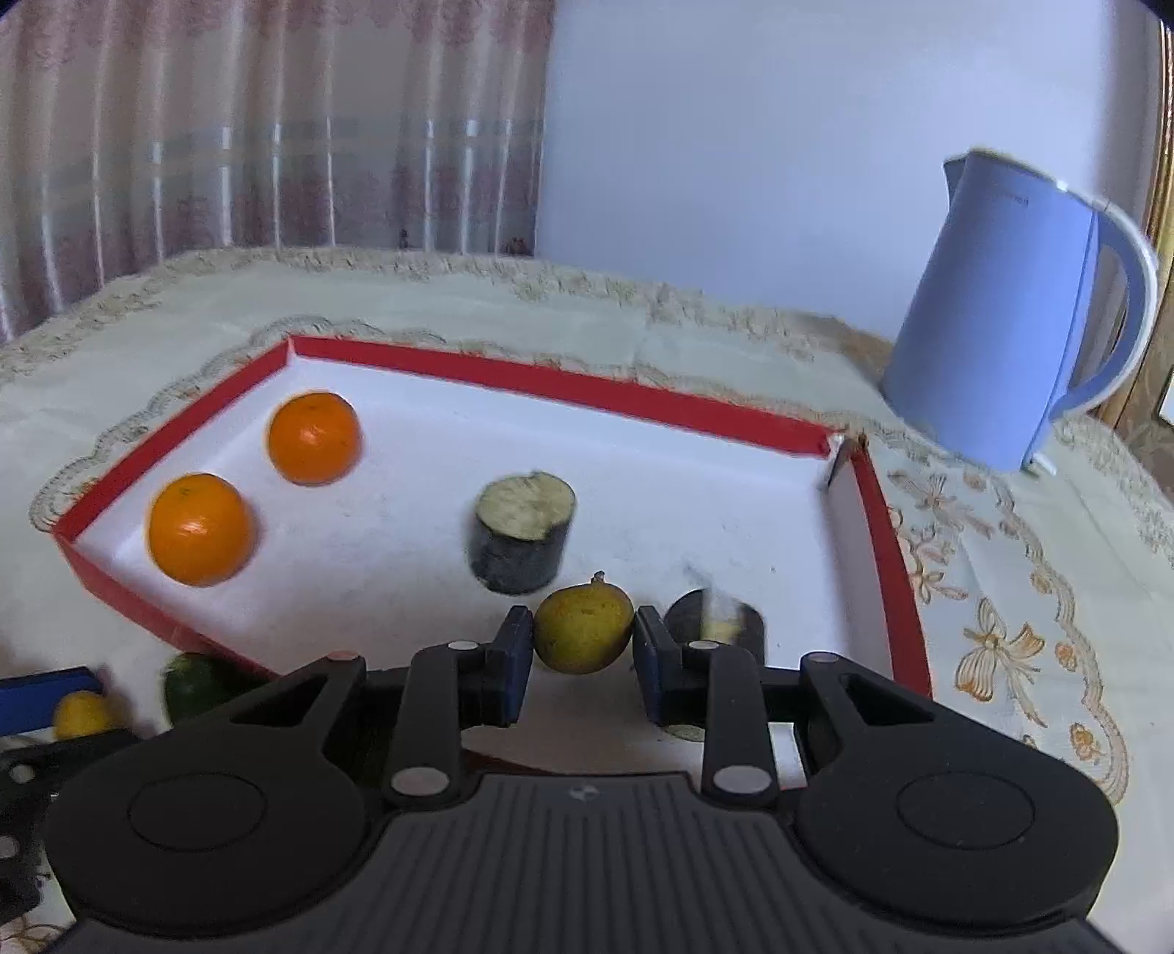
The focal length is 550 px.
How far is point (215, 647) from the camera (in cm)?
12.2
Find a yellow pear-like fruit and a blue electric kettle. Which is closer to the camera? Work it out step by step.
Yellow pear-like fruit: pixel (580, 624), depth ≈ 12.5 cm
Blue electric kettle: pixel (992, 332), depth ≈ 30.0 cm
Depths: 12.5 < 30.0
Answer: yellow pear-like fruit
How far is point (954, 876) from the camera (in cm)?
3.4
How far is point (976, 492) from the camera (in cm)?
30.2
